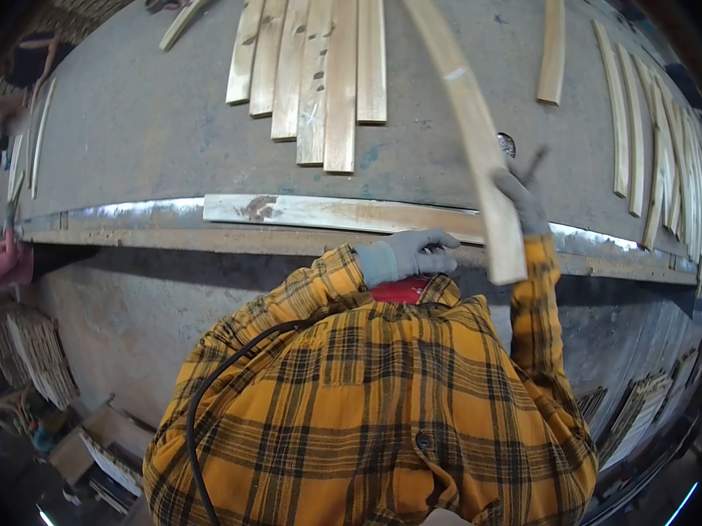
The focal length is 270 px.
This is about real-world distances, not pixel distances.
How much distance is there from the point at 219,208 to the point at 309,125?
222 mm

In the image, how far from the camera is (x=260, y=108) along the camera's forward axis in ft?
1.374

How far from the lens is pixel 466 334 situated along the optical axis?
0.713ft

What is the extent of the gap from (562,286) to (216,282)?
1.935 meters

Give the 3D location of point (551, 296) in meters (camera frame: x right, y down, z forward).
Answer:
(0.273, 0.045, 0.291)

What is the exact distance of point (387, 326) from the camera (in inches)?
8.52

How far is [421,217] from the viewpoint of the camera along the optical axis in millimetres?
435

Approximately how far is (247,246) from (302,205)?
0.423ft

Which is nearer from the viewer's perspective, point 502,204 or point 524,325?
point 502,204

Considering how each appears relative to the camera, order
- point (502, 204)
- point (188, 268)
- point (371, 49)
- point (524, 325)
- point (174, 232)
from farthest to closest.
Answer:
point (188, 268)
point (174, 232)
point (371, 49)
point (524, 325)
point (502, 204)

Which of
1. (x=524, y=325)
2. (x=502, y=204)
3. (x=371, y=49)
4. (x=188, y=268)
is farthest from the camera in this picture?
(x=188, y=268)

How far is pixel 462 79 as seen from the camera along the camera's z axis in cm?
28.9

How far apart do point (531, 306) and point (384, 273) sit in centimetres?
21.7

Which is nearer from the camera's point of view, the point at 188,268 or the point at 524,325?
the point at 524,325

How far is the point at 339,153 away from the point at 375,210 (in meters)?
0.114

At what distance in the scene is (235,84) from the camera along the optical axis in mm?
410

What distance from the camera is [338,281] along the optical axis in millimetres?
308

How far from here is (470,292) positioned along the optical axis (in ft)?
4.389

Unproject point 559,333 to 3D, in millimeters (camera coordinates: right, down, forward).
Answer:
(302, 101, 294)

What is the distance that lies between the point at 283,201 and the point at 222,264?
108.0 cm

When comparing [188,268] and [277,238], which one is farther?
[188,268]

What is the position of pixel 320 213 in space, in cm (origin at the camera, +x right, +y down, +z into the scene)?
(-5.1, -8.2, 44.2)

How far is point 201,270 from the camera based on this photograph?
1.344 meters
